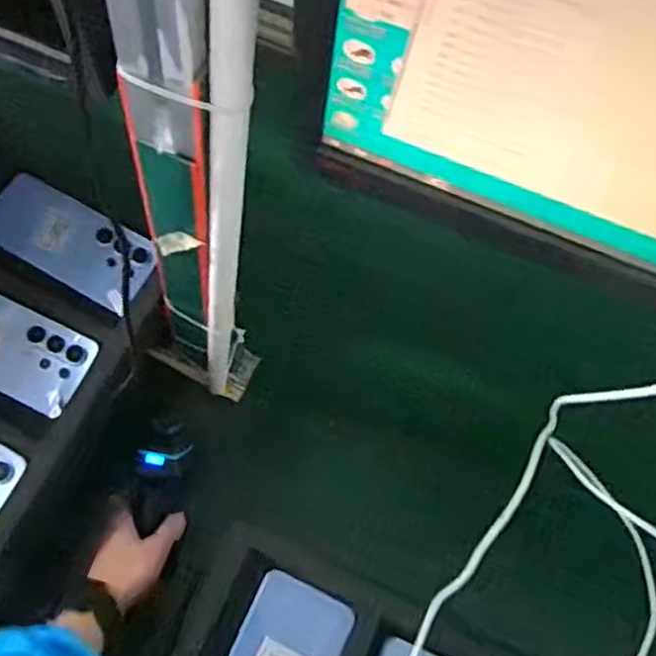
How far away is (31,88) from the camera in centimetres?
63.1

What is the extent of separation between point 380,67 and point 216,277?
262 mm

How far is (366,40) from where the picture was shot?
268 millimetres

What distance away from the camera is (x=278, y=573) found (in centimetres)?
57.0

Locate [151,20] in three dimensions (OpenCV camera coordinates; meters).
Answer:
(-0.077, -0.133, 0.299)

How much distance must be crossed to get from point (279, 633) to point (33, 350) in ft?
1.056

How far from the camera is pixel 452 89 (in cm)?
27.9

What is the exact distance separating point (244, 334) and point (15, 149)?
289 millimetres

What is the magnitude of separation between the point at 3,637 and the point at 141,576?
134 millimetres

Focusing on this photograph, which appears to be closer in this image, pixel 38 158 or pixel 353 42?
pixel 353 42

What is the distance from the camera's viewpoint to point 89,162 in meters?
0.706

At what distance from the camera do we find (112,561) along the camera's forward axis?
0.594 meters

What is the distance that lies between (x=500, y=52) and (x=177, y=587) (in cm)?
53.4

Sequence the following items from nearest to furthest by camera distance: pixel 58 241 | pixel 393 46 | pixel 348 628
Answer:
pixel 393 46 → pixel 348 628 → pixel 58 241

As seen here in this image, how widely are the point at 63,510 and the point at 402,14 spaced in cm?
50.0

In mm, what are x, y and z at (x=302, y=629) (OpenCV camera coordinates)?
(-22, 237, 558)

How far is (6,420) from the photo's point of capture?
590 millimetres

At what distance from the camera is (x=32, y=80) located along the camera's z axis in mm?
627

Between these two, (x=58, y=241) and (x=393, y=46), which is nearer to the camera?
(x=393, y=46)

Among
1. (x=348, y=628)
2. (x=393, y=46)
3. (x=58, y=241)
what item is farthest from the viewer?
(x=58, y=241)

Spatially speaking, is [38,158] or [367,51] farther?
[38,158]

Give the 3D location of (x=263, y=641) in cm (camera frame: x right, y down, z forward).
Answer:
(-5.2, 24.6, 55.3)

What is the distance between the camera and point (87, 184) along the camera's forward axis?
715 mm
